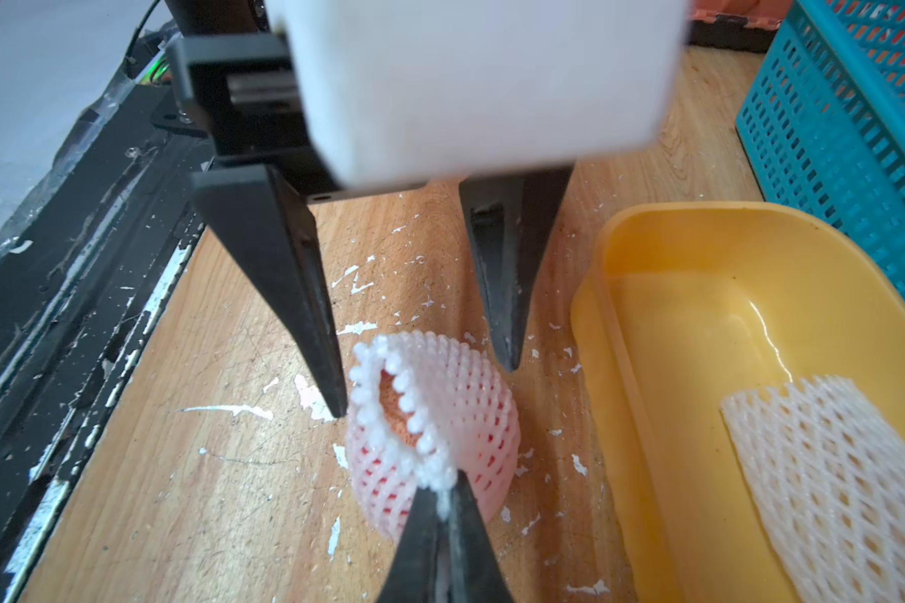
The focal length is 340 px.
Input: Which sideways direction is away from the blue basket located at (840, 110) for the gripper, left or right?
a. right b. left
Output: b
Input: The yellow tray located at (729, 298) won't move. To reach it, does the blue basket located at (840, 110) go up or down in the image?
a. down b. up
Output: a
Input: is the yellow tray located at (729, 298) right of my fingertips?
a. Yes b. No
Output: a
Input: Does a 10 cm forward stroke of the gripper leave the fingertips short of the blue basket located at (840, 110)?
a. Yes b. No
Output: a
